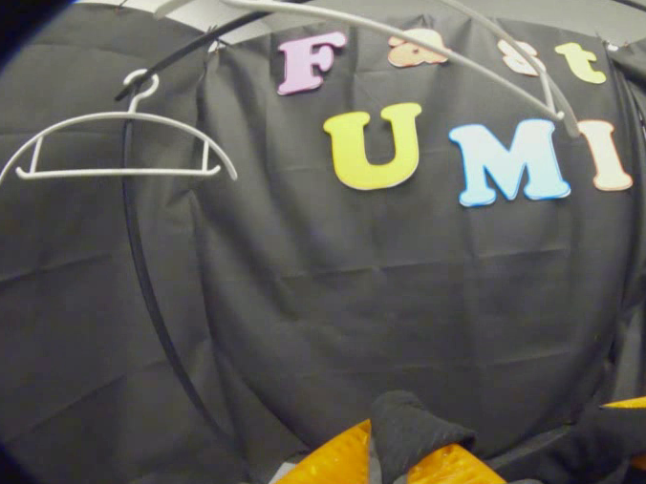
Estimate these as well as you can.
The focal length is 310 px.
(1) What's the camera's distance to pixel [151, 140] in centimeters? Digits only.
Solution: 86.7
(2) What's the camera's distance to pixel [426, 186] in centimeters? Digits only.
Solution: 82.9
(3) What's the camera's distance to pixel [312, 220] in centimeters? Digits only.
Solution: 92.7
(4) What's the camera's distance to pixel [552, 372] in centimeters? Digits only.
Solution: 65.7
